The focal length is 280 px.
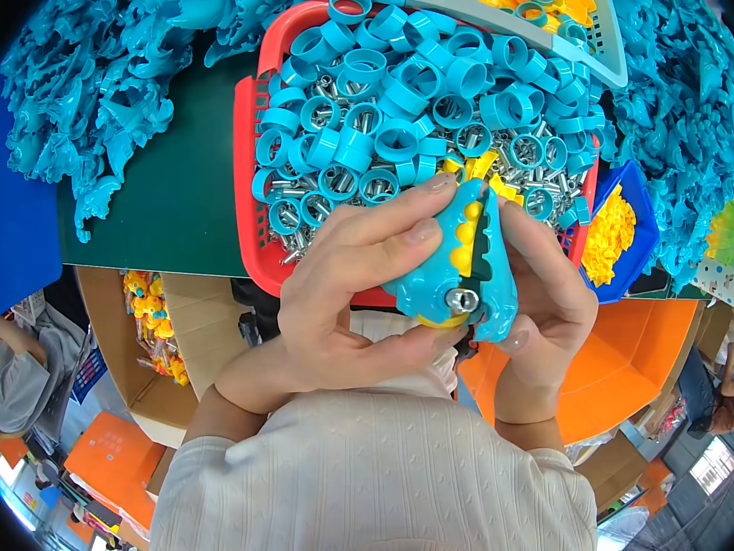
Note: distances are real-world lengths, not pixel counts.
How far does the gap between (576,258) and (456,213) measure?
18.4 cm

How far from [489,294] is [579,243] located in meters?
0.190

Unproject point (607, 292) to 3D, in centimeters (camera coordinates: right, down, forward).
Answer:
(28.8, 2.0, 25.0)

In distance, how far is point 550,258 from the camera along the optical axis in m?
0.102

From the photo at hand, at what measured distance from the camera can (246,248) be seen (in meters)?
0.194

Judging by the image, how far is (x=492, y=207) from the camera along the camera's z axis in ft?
0.325

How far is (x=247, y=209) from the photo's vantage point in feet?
0.591

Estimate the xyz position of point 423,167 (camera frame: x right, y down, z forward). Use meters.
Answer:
(0.035, -0.067, 0.164)

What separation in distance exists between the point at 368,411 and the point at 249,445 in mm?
95

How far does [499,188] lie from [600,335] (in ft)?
3.418

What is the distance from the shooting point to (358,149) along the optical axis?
6.15 inches

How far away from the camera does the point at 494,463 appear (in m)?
0.168

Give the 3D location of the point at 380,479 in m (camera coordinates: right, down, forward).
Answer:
(0.007, 0.133, 0.151)

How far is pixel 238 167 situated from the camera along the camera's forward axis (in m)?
0.165

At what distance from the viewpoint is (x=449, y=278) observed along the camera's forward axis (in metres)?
0.100

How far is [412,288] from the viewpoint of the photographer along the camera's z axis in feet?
0.348
